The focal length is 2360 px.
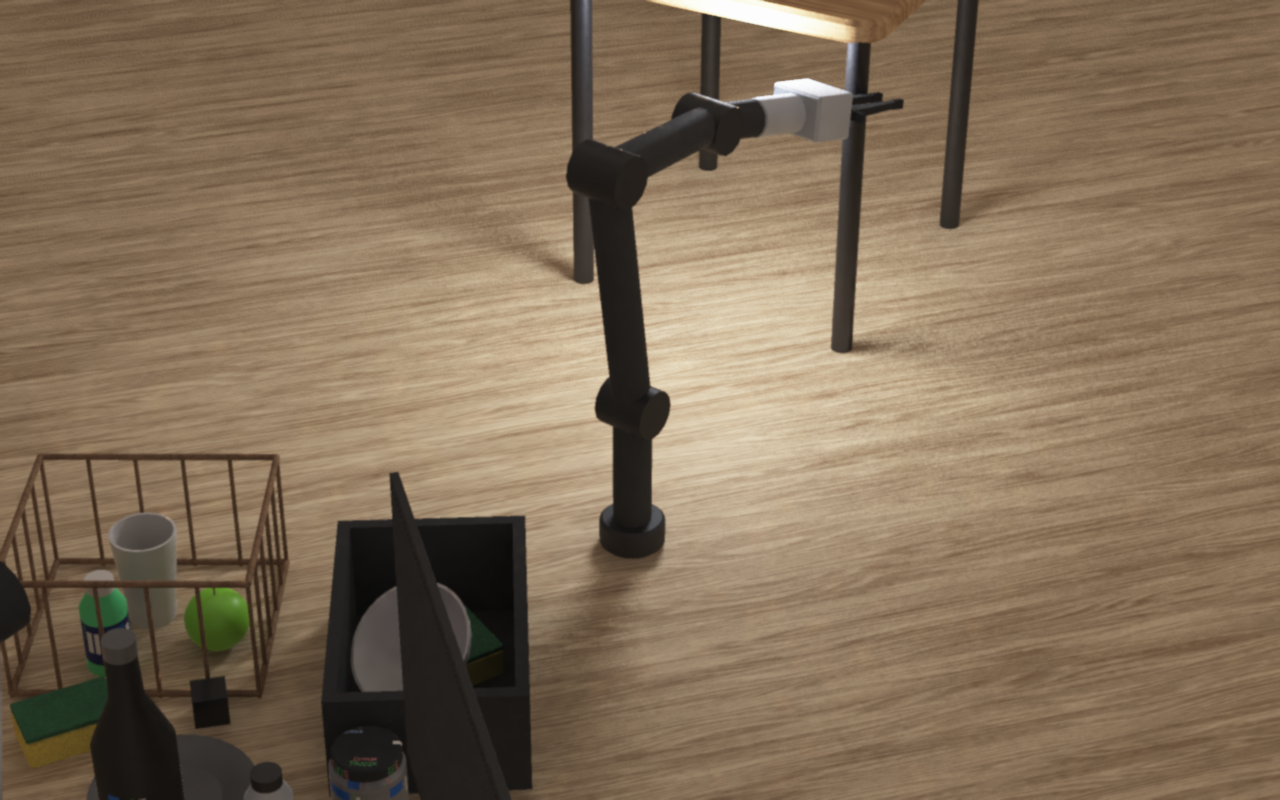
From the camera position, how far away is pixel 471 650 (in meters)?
2.45

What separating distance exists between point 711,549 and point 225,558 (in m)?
0.55

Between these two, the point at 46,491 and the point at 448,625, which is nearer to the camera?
the point at 448,625

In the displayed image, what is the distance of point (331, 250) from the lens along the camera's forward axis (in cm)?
325.8

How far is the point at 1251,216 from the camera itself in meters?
3.35

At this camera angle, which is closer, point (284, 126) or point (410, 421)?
point (410, 421)

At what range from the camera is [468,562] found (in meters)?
2.53

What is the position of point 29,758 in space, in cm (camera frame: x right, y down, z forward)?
(-60.8, 35.7, 234.6)

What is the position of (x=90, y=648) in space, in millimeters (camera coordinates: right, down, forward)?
(-574, 260, 2462)

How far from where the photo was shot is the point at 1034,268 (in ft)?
10.58

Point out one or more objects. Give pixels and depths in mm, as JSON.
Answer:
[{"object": "cube", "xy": [210, 702], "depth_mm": 2393}, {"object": "sponge", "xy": [59, 721], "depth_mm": 2357}]

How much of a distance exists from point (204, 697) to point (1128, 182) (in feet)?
5.51

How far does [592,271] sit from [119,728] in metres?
1.26

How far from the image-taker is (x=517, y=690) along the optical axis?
7.463ft

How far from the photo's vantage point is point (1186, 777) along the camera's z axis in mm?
2352

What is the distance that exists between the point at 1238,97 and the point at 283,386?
5.344ft

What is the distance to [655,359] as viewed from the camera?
9.906 ft
